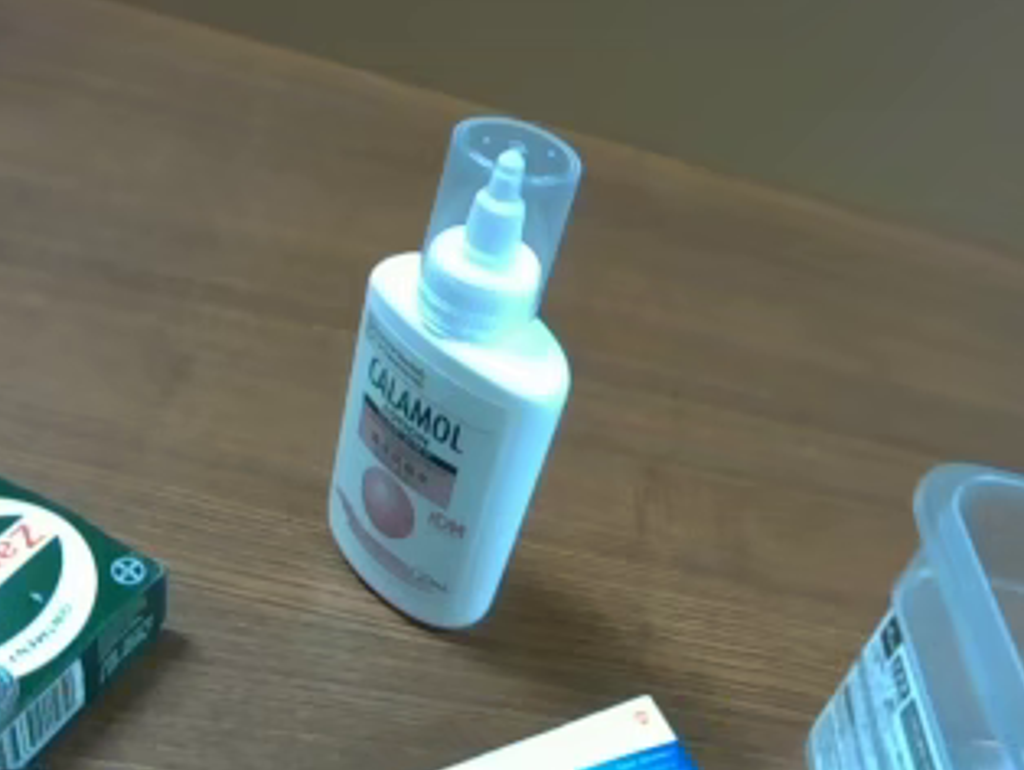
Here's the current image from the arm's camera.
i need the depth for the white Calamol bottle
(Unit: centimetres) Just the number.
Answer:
25.3
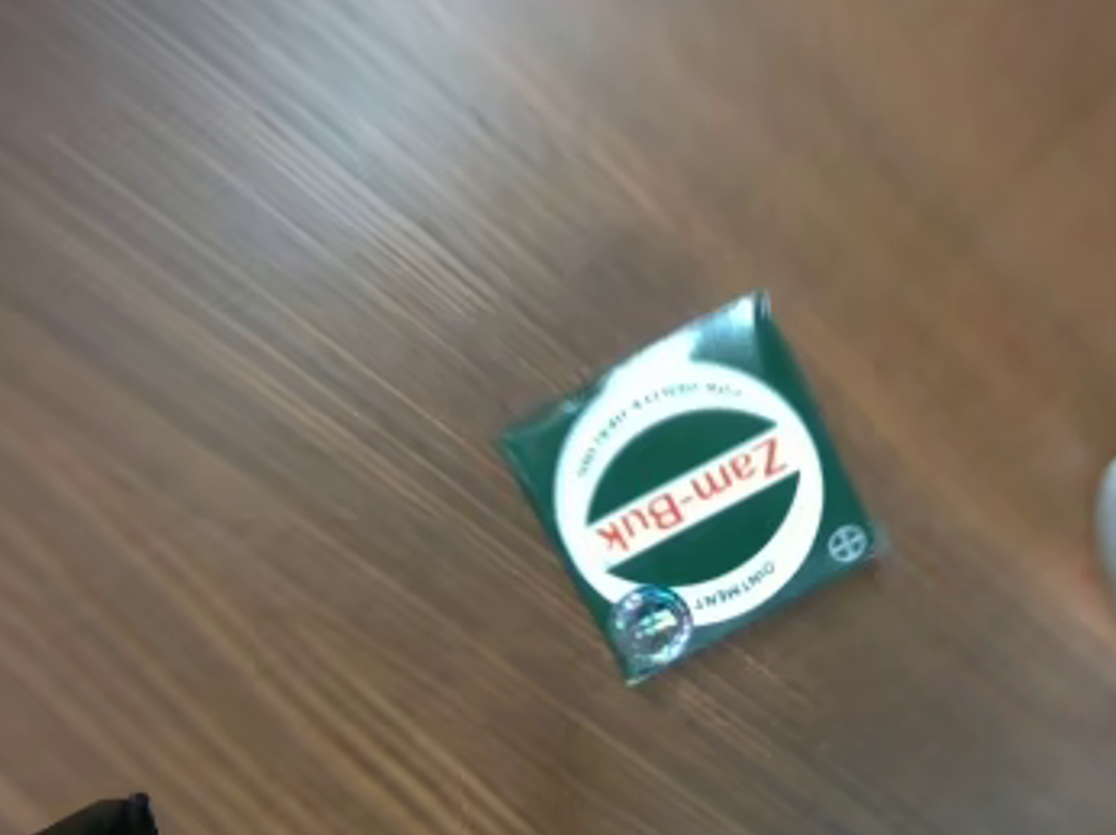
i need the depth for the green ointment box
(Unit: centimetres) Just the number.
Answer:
22.2
